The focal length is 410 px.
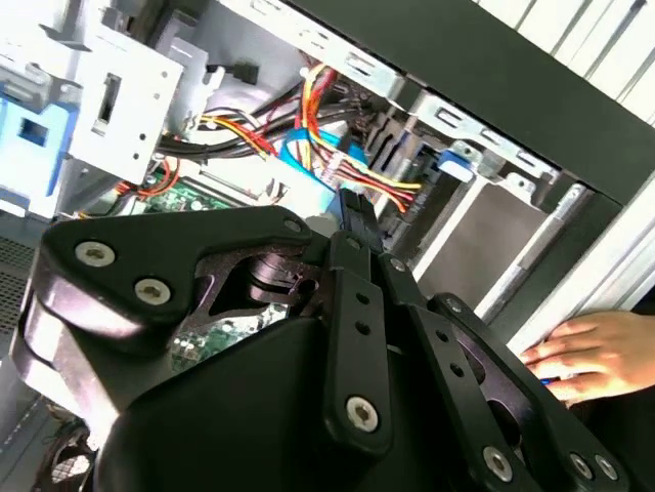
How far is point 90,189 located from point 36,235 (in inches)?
6.47

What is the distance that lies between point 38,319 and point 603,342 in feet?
1.60

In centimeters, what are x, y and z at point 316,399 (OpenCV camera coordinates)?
(-0.2, 2.6, 6.9)

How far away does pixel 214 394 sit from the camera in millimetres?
64

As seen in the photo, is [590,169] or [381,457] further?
[590,169]

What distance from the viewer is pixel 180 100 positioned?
0.28 meters

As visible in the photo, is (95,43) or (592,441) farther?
(95,43)

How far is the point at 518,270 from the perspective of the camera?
0.724ft

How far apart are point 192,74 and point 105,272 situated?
0.24m

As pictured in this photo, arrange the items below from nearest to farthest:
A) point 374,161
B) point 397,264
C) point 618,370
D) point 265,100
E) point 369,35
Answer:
point 397,264, point 369,35, point 374,161, point 265,100, point 618,370

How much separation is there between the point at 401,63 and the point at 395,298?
0.352 ft

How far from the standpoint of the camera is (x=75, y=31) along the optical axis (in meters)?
0.17

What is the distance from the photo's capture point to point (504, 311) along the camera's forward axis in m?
0.22

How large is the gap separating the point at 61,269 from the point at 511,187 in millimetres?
205

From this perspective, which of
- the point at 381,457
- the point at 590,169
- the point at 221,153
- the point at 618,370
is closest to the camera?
the point at 381,457

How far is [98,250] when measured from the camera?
7.3 centimetres

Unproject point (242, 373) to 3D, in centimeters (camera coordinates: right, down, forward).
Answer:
(-1.5, 2.3, 7.0)

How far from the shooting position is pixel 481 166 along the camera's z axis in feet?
0.69

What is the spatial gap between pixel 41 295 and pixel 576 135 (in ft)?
0.69

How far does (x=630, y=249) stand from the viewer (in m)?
0.42

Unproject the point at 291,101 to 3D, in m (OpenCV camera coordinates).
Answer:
(-0.029, -0.115, 0.329)

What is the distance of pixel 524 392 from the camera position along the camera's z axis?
9.7 centimetres

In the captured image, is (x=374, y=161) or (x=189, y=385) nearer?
(x=189, y=385)
